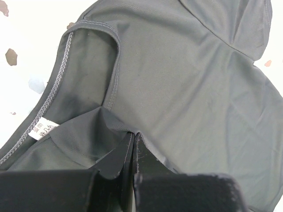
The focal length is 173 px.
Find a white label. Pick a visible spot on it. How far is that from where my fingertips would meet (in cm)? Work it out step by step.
Where the fingertips would meet: pixel (134, 135), depth: about 14.8 cm
White label: pixel (43, 128), depth: about 16.6 cm
Forward = object depth - fingertip depth = 16.6 - 14.8 = 1.8 cm
Right of the fingertips: about -9.1 cm
Down from the fingertips: about -0.4 cm
Straight-line distance = sqrt(forward^2 + right^2 + down^2) = sqrt(1.8^2 + (-9.1)^2 + (-0.4)^2) = 9.3 cm
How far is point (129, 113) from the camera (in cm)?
20.4
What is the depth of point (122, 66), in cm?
18.6
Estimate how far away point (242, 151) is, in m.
0.321
